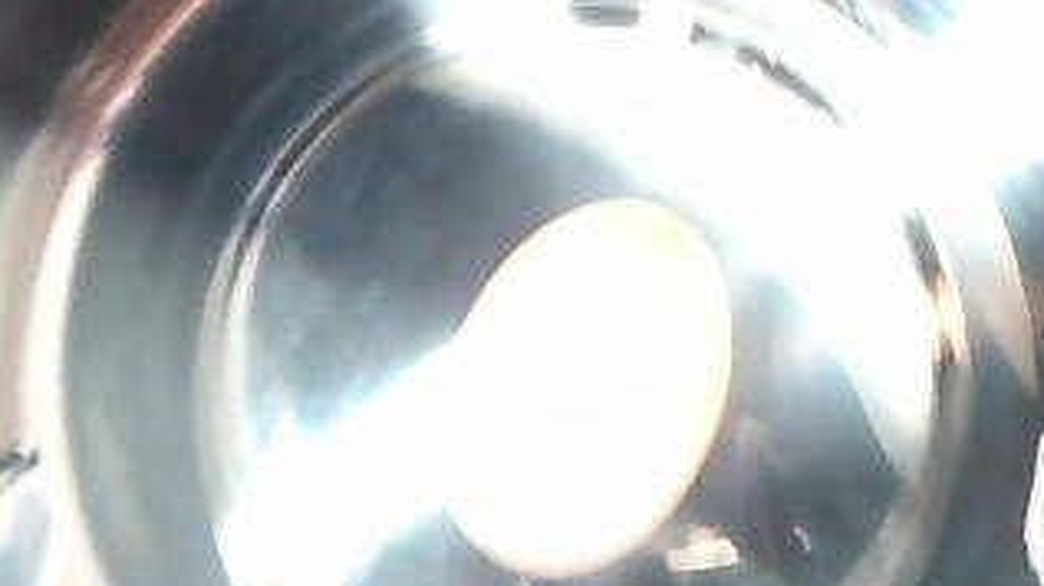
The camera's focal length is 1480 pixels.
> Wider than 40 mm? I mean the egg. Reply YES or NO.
YES
